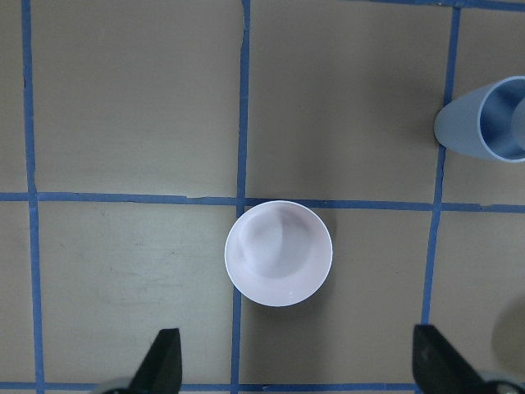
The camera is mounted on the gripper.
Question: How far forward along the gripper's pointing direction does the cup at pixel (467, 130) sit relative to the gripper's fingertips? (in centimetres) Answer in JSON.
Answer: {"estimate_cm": 22.4}

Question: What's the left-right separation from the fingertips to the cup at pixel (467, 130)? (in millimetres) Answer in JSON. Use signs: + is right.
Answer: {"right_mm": 184}

